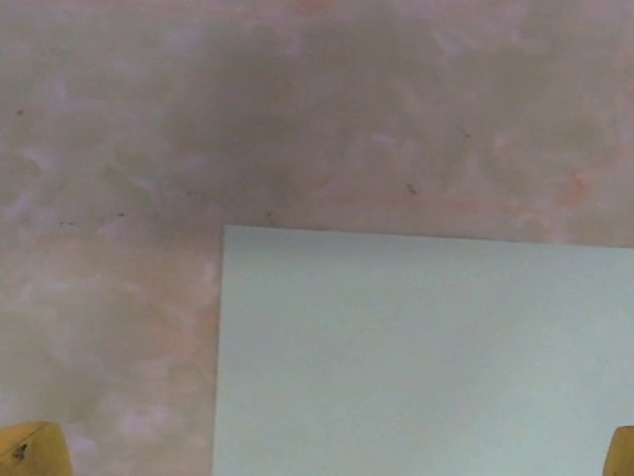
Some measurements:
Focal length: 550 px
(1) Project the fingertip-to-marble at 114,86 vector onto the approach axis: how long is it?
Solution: Ignoring sideways offset, the marble at 114,86 is ahead of the fingertips along the approach axis by 0.120 metres.
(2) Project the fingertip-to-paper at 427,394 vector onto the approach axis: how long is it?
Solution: Ignoring sideways offset, the paper at 427,394 is ahead of the fingertips along the approach axis by 0.079 metres.
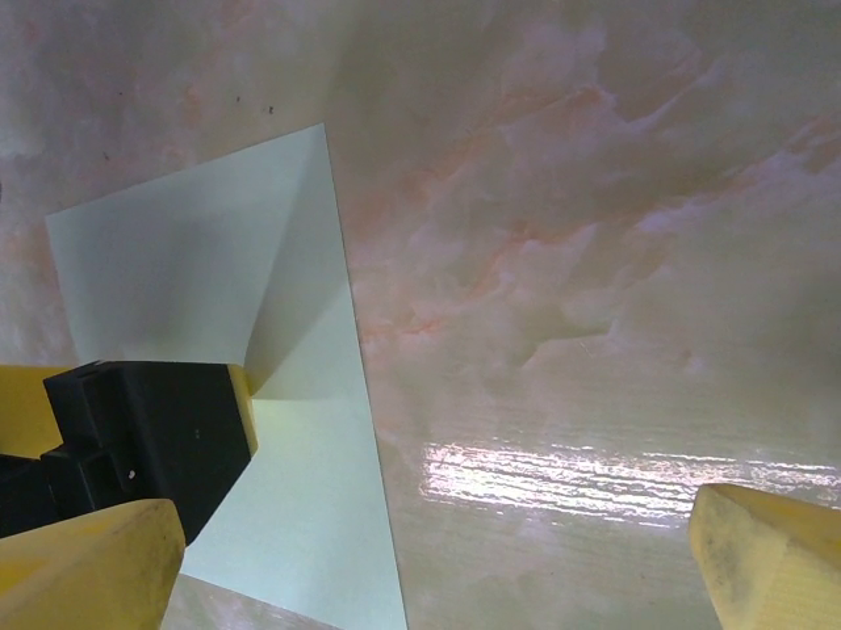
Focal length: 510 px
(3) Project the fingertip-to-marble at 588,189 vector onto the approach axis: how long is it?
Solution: Ignoring sideways offset, the marble at 588,189 is ahead of the fingertips along the approach axis by 0.063 metres.
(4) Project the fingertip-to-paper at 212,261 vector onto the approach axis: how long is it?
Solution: Ignoring sideways offset, the paper at 212,261 is ahead of the fingertips along the approach axis by 0.130 metres.
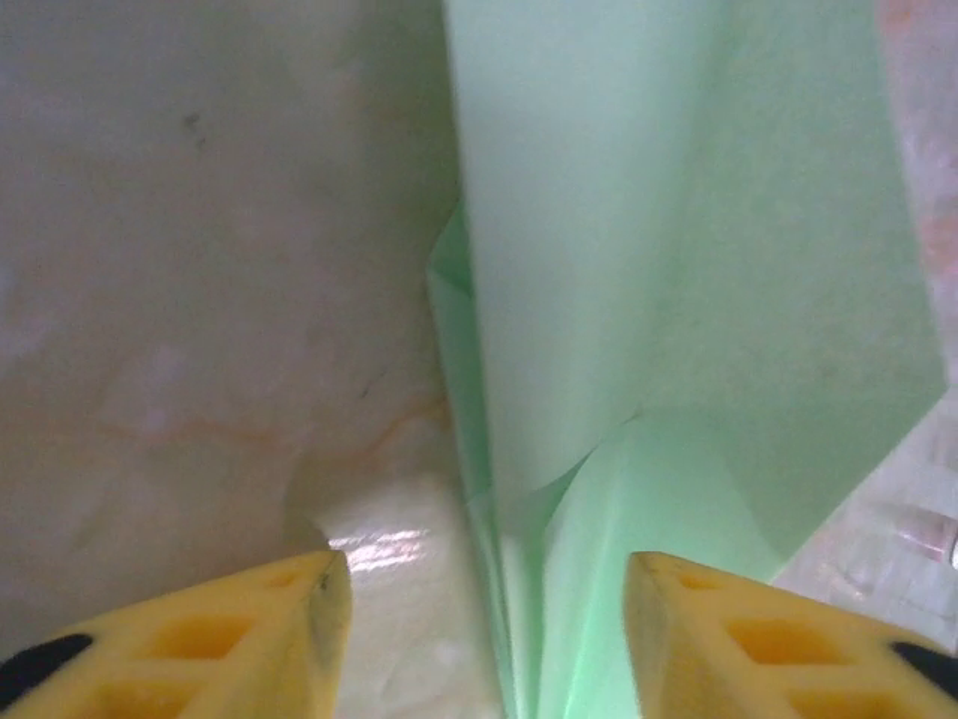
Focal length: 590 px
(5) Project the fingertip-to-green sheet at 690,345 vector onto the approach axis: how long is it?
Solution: Ignoring sideways offset, the green sheet at 690,345 is ahead of the fingertips along the approach axis by 0.053 metres.
